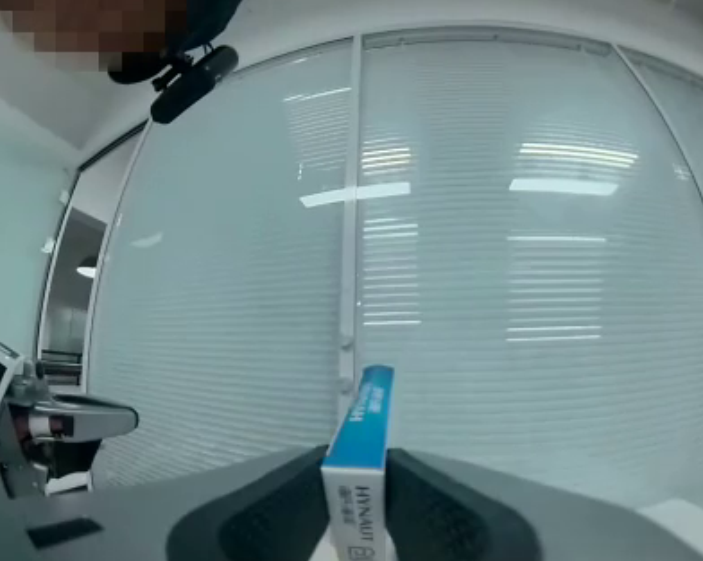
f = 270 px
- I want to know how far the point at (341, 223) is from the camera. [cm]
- I'd say 68.5cm.
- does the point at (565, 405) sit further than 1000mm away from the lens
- no
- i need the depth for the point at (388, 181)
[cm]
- Estimated at 68.7cm.
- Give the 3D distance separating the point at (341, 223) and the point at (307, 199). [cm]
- Just about 13.1cm.
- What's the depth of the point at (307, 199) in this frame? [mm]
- It's roughly 733mm from the lens.
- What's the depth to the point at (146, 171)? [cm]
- About 101.7cm from the camera.
